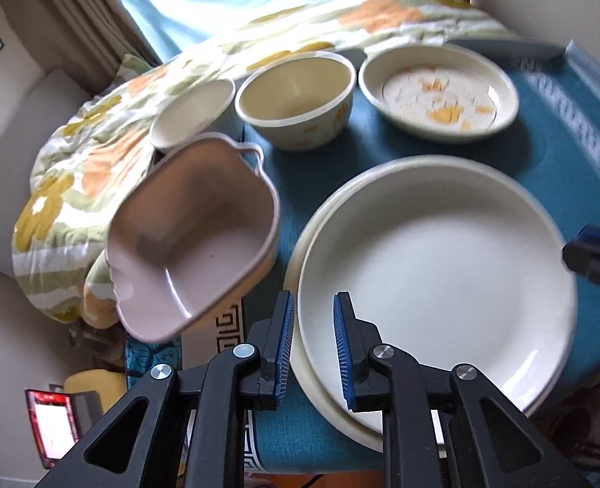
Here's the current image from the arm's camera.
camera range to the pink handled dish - 242 mm.
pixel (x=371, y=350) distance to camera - 76 mm.
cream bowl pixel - (x=296, y=98)
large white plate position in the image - (x=436, y=266)
